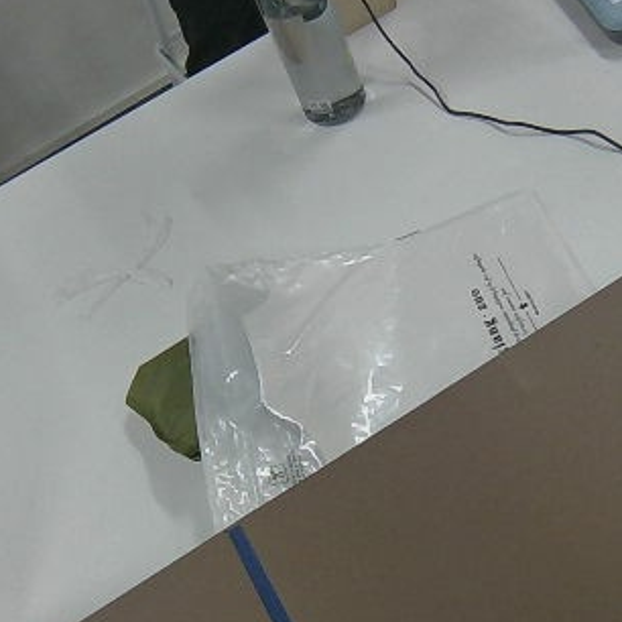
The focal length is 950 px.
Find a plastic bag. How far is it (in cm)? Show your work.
Location: (316, 350)
Edges: (197, 410), (536, 199)
Apparent size = √((536 − 197)² + (410 − 199)²) = 399 px
True size ≈ 36.0 cm
Depth = focal length × true size ÷ apparent size = 950 × 36.0 ÷ 399 = 85.7 cm
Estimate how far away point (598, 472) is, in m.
0.57
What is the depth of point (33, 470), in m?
0.83
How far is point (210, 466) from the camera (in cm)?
71.4
